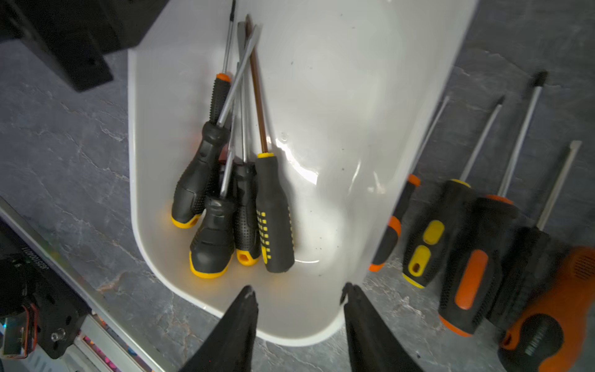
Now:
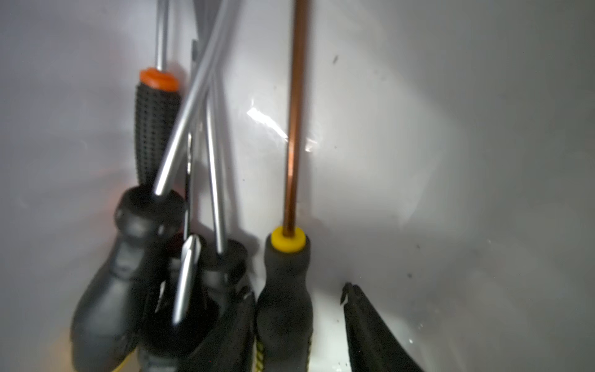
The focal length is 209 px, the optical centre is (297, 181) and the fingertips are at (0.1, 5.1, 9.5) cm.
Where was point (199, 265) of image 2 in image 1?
[234, 165]
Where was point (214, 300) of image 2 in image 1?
[241, 188]
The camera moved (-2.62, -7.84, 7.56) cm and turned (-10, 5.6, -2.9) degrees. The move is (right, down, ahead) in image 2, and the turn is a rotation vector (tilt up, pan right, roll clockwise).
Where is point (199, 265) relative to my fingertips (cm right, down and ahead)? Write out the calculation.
In image 1: (234, 165)
Lens distortion: small
Without the rotation = (234, 165) rotated by (10, -5.6, 2.9) degrees = (210, 122)
Disparity in y = 122 - 265 = -143 px
Pixels from centre = 122 - 181 = -59 px
Depth = (focal length * move down - pixels from centre * move ahead) / disparity = (209 * (-7.84) - (-59) * 7.56) / (-143) = (-1638.56 - (-446.04)) / (-143) = -1192.52 / (-143) = 8.3 cm
Right of the camera: about -3.9 cm
Down from the camera: about 3.1 cm
From the fingertips = (right, down, depth) - fingertips = (-3.9, 3.1, 8.3) - (0.1, 5.1, 9.5) = (-4.0, -2.0, -1.2) cm
Between the fingers? no
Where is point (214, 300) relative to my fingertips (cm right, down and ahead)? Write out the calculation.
In image 1: (241, 188)
Lens distortion: small
Without the rotation = (241, 188) rotated by (10, -5.6, 2.9) degrees = (218, 147)
Disparity in y = 147 - 300 = -153 px
Pixels from centre = 147 - 181 = -34 px
Depth = (focal length * move down - pixels from centre * move ahead) / disparity = (209 * (-7.84) - (-34) * 7.56) / (-153) = (-1638.56 - (-257.04)) / (-153) = -1381.52 / (-153) = 9.0 cm
Right of the camera: about -3.6 cm
Down from the camera: about 4.8 cm
From the fingertips = (right, down, depth) - fingertips = (-3.6, 4.8, 9.0) - (0.1, 5.1, 9.5) = (-3.7, -0.3, -0.5) cm
Between the fingers? maybe
